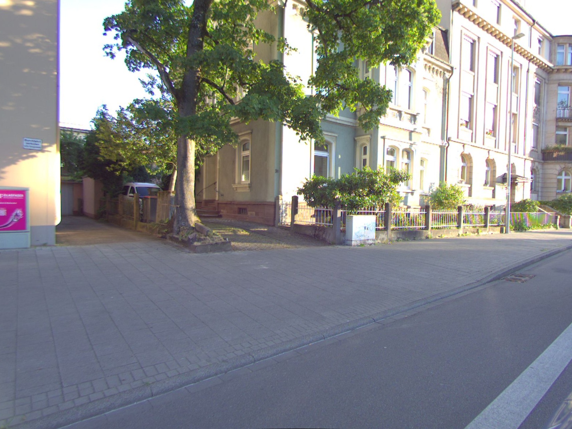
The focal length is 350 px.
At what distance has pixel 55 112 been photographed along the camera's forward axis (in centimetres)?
916

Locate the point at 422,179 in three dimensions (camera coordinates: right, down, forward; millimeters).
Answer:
(8229, -2022, 20956)

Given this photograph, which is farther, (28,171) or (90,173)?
(90,173)

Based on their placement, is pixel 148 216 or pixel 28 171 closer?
pixel 28 171

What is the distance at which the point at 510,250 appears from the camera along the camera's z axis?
1136 cm

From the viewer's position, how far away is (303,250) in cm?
980

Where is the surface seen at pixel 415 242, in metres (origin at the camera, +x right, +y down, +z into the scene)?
(4.65, 0.96, 12.56)

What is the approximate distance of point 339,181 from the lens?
38.3ft

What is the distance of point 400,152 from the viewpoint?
16.9 m

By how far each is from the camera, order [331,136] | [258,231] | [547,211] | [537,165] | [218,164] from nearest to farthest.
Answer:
1. [258,231]
2. [331,136]
3. [218,164]
4. [547,211]
5. [537,165]

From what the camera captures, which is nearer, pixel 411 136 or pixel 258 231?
pixel 258 231

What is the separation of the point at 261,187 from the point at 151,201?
174 inches

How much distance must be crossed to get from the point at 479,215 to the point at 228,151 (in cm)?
1282

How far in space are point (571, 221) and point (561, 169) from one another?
7.68 meters

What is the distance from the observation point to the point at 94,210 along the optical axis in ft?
70.5

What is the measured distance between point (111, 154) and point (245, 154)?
18.7 feet

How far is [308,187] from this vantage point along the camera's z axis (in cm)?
1263

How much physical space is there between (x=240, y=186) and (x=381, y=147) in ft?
22.1

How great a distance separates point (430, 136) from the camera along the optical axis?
20.4 metres

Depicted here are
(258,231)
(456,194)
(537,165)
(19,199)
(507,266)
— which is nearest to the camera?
(19,199)

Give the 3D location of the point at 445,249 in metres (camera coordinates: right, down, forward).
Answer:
(5.10, 1.08, 11.15)

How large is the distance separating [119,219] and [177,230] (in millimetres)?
7912

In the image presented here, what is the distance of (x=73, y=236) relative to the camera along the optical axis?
11105 millimetres
